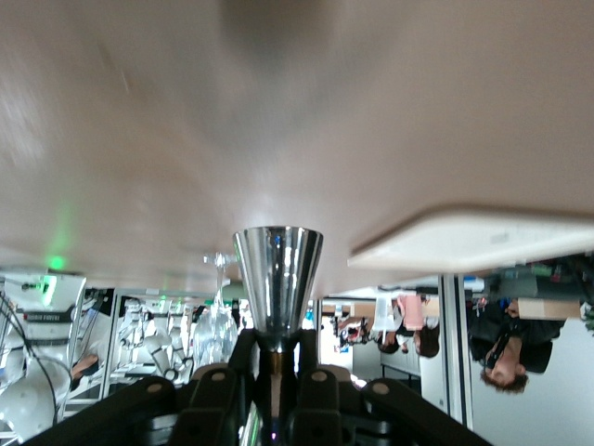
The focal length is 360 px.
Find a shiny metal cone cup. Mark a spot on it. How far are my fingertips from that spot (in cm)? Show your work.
Where the fingertips would meet: pixel (277, 363), depth ≈ 16.4 cm
Shiny metal cone cup: pixel (277, 255), depth ≈ 14.0 cm
Ahead = object depth - fingertip depth = 14.0 - 16.4 = -2.4 cm
Right of the fingertips ≈ 0.1 cm
Down from the fingertips ≈ -5.1 cm
Straight-line distance = √(ahead² + right² + down²) = √((-2.4)² + 0.1² + (-5.1)²) = 5.6 cm
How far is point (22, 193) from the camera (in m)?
0.328
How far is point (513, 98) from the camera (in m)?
0.166
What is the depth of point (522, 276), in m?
0.696
